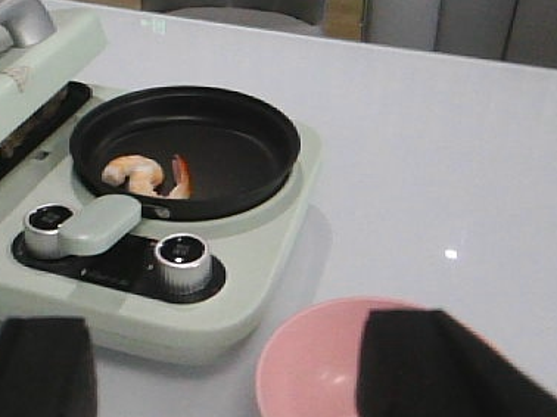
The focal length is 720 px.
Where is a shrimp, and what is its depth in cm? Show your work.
Position in the image: (143, 171)
Endpoints: (102, 176), (189, 176)
Size in pixels = 189 − 102 = 87 px
Physical size ≈ 5.9 cm
Distance = focal length × physical size / size in pixels = 720 × 5.9 / 87 = 48.8 cm
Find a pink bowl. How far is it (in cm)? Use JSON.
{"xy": [307, 370], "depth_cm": 39.2}
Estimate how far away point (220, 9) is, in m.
1.81
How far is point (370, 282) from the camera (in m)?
0.51
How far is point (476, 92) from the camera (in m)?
0.77
